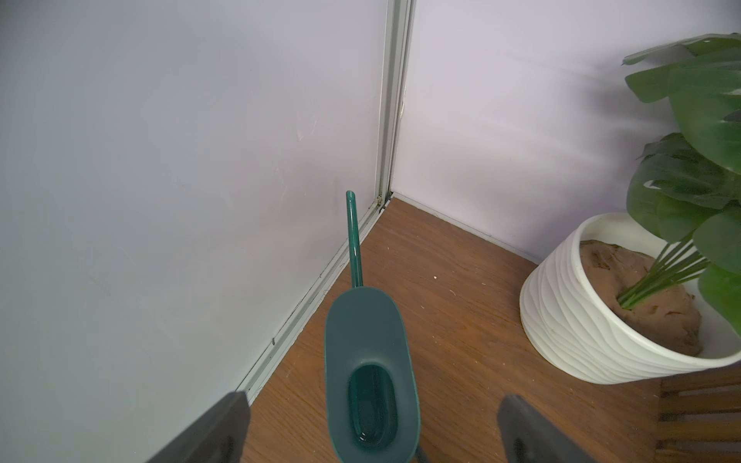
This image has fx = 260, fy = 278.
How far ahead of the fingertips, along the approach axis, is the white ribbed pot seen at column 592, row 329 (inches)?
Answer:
~7.1 inches
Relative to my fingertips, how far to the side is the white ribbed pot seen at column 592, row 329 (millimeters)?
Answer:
right by 271 millimeters
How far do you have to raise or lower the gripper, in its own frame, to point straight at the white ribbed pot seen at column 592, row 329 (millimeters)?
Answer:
down by 136 millimeters
